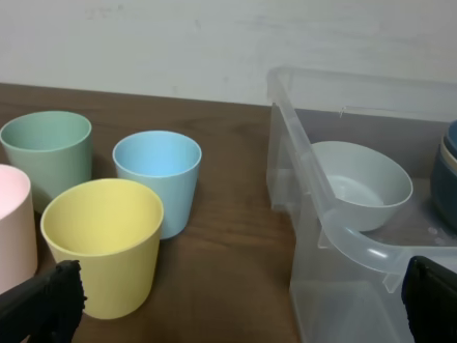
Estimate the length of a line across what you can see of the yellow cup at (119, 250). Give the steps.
True size: about 9.8 cm
Edge pixels: (82, 185), (146, 296)
Size in the image = sqrt((146 - 82)^2 + (296 - 185)^2) = 128 px
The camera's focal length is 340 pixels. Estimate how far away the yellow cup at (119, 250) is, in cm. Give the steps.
Distance from the camera = focal length * true size / size in the image = 340 * 9.8 / 128 = 26.0 cm
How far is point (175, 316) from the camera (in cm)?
26.1
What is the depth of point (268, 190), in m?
0.408
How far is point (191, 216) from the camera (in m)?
0.359
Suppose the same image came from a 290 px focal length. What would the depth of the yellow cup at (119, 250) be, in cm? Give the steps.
Distance from the camera = focal length * true size / size in the image = 290 * 9.8 / 128 = 22.2 cm
